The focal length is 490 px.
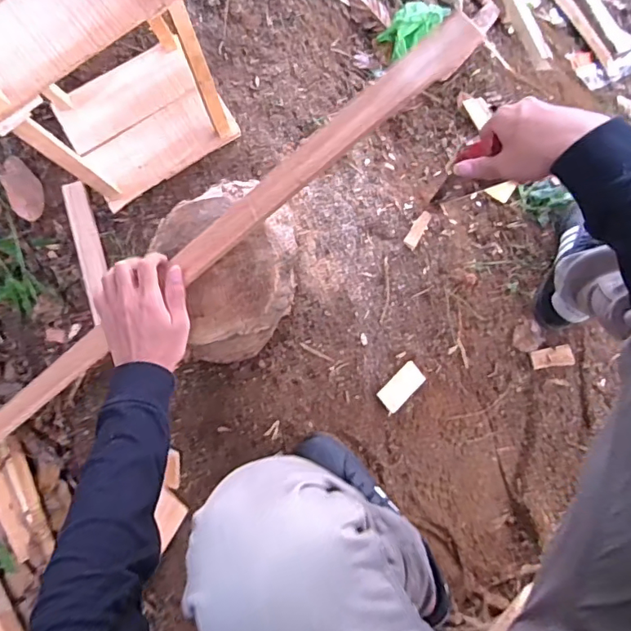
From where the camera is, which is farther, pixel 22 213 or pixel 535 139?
pixel 22 213

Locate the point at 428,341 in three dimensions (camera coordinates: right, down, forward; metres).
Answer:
(0.180, 0.037, 0.782)

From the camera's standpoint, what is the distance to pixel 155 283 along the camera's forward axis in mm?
556

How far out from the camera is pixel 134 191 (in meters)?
0.783

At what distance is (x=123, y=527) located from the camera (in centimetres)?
45.3

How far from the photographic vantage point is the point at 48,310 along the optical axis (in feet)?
2.771

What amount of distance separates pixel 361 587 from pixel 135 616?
0.667 ft

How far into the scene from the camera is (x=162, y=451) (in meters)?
0.518

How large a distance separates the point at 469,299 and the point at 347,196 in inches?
10.40

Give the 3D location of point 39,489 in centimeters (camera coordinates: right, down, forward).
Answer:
(-46.5, 28.6, 88.6)

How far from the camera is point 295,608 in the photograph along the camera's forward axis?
0.285 meters

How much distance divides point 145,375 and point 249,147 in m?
0.430

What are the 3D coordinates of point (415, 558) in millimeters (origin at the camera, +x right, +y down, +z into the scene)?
(111, 262, 579)

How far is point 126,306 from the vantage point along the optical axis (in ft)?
1.810

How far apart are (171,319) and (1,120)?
26.0cm

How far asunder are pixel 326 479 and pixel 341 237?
1.610 feet

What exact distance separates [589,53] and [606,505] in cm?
117.7

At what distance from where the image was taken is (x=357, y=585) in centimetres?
30.8

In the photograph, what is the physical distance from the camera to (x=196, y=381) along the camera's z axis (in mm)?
764

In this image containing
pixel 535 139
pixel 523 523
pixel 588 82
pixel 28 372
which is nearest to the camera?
pixel 535 139

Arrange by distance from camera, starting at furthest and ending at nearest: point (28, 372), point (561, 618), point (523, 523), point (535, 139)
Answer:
1. point (28, 372)
2. point (523, 523)
3. point (561, 618)
4. point (535, 139)

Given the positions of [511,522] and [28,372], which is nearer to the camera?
[511,522]

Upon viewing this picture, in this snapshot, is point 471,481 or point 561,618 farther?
point 471,481
